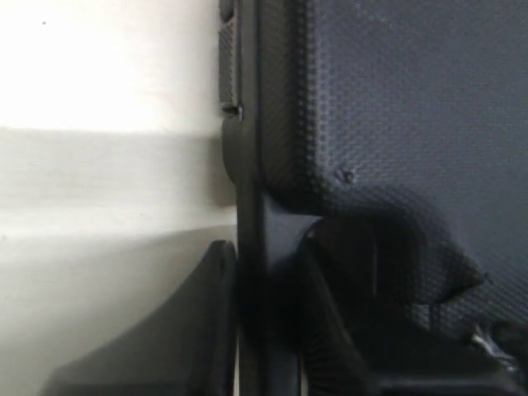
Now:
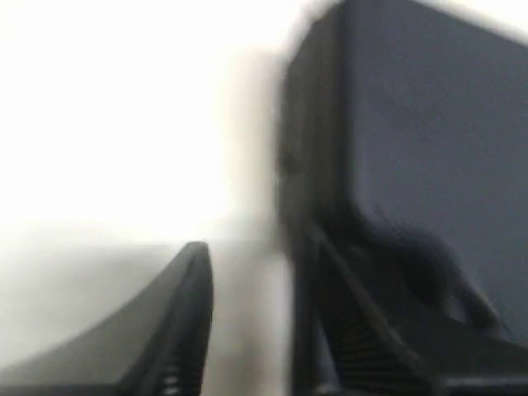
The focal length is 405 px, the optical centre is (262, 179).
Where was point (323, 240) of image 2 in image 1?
on the gripper
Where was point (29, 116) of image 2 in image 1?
out of view
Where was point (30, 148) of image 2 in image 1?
out of view
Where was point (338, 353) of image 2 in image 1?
on the gripper
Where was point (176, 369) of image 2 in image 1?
on the gripper
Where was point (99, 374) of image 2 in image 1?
on the gripper
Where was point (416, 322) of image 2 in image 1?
on the gripper
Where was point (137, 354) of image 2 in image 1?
on the gripper
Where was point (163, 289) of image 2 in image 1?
on the gripper
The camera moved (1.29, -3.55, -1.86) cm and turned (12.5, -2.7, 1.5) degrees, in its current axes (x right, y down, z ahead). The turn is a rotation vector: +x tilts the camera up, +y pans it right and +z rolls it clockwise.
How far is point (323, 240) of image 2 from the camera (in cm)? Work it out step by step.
Match in image 1: it moves with the camera, so can't triangulate
Depth ≈ 11.3 cm
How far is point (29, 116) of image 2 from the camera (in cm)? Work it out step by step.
Match in image 1: out of view, so can't triangulate
Depth ≈ 15.6 cm
